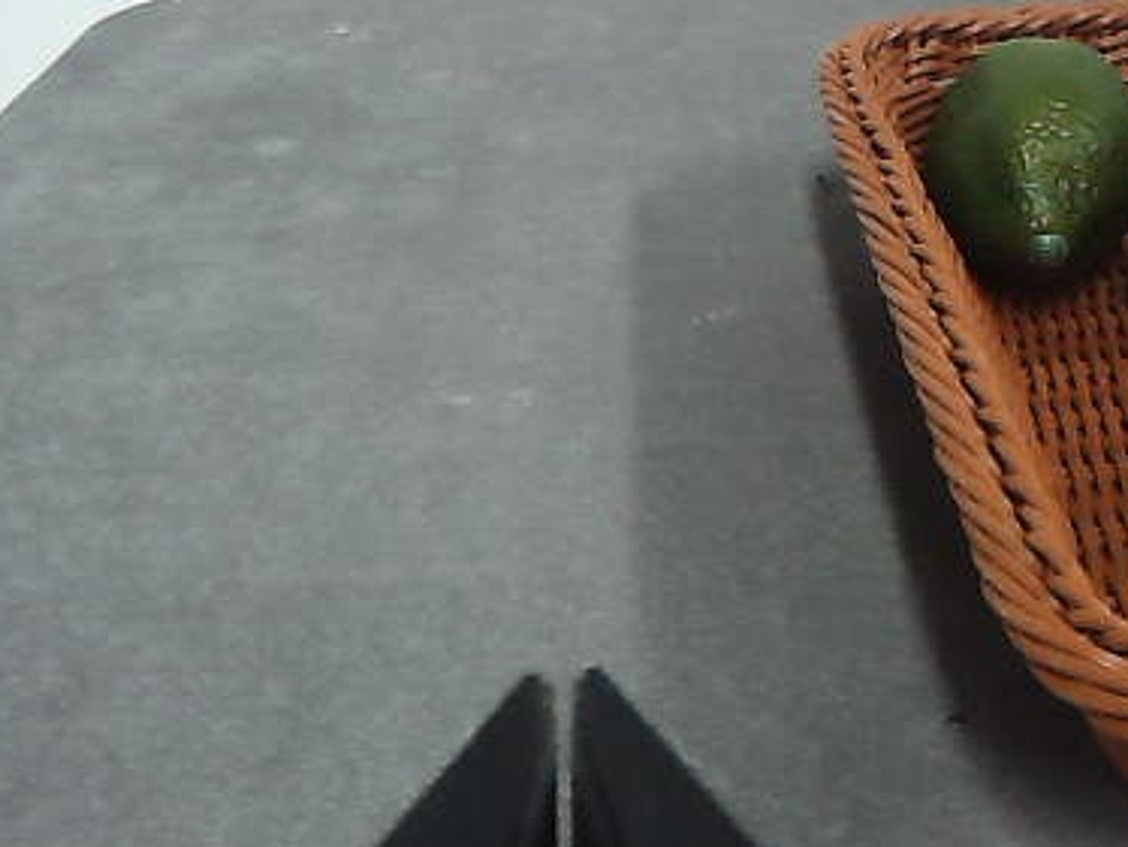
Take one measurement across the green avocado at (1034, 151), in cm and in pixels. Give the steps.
Physical span ≈ 6.9 cm
Edge pixels: (988, 50), (1089, 273)
Span in pixels = √((1089 − 988)² + (273 − 50)²) = 245 px
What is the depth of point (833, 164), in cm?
48.2
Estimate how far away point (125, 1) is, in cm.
72.3
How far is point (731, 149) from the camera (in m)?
0.502
